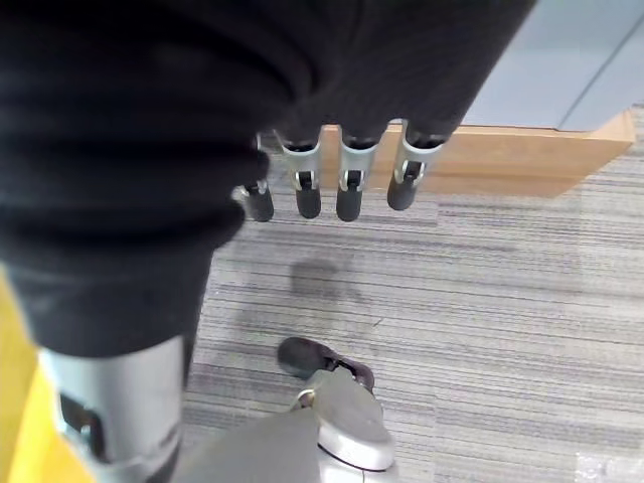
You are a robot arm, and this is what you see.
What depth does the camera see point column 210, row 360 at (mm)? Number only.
583
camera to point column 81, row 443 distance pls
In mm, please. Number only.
70
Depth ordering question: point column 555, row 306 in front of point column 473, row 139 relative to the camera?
no
